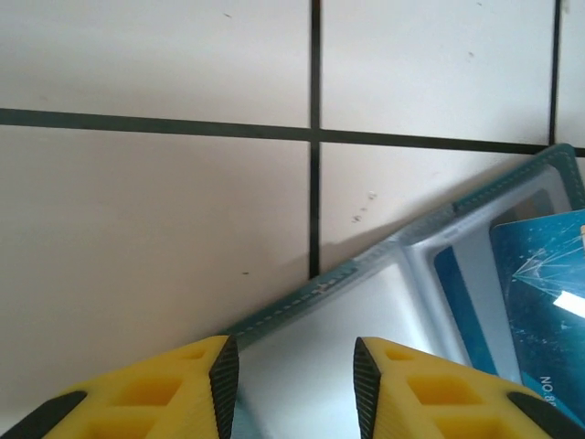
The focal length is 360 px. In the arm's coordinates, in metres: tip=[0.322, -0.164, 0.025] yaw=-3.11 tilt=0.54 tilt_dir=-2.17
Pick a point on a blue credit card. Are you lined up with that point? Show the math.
Blue credit card: at (539, 253)
Spot straight below the gripper: (277, 333)
Error right in the image ~ 0.082 m
Error up in the image ~ 0.022 m
Image right, in the arm's axes = (cos(yaw), sin(yaw)) = (cos(-3.11), sin(-3.11)) = (-1.000, -0.032)
Image up, in the arm's axes = (-sin(yaw), cos(yaw)) = (0.032, -1.000)
Move = error right * image right + error up * image up = 0.082 * (-1.000, -0.032) + 0.022 * (0.032, -1.000) = (-0.081, -0.025) m
Goal = tip + move = (0.322, -0.164) + (-0.081, -0.025) = (0.241, -0.189) m
Length of the move = sqrt((-0.081)**2 + (-0.025)**2) = 0.085 m
Lined up (within 0.02 m)? 0.085 >= 0.02, so no
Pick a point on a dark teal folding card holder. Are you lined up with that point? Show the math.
Dark teal folding card holder: at (413, 292)
Spot straight below the gripper: (277, 333)
Error right in the image ~ 0.049 m
Error up in the image ~ 0.008 m
Image right, in the arm's axes = (cos(yaw), sin(yaw)) = (cos(-3.11), sin(-3.11)) = (-1.000, -0.032)
Image up, in the arm's axes = (-sin(yaw), cos(yaw)) = (0.032, -1.000)
Move = error right * image right + error up * image up = 0.049 * (-1.000, -0.032) + 0.008 * (0.032, -1.000) = (-0.049, -0.010) m
Goal = tip + move = (0.322, -0.164) + (-0.049, -0.010) = (0.273, -0.174) m
Length of the move = sqrt((-0.049)**2 + (-0.010)**2) = 0.050 m
Lined up (within 0.02 m)? 0.050 >= 0.02, so no
